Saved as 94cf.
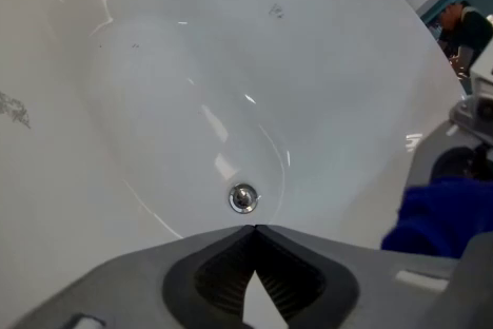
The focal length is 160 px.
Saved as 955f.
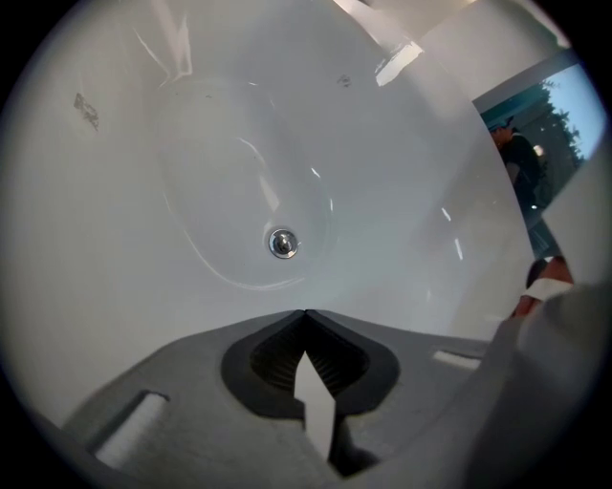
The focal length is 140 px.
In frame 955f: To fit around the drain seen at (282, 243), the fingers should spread 6.5 centimetres.
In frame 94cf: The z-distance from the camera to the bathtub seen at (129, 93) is 32.8 centimetres.
